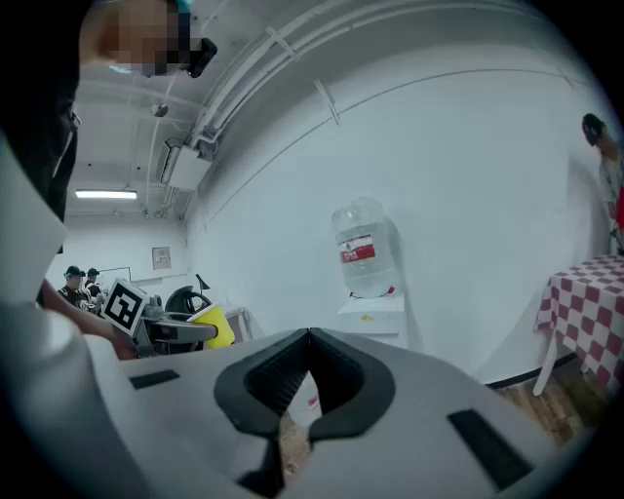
The spot at pixel (442, 267) — depth, in meters? Round it. Leave out the unit. 0.60
The spot at pixel (313, 154) and the spot at pixel (402, 261): which of them is farther from the lens? spot at pixel (313, 154)
Locate the dispenser with one point. (375, 312)
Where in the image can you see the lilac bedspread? no lilac bedspread in view
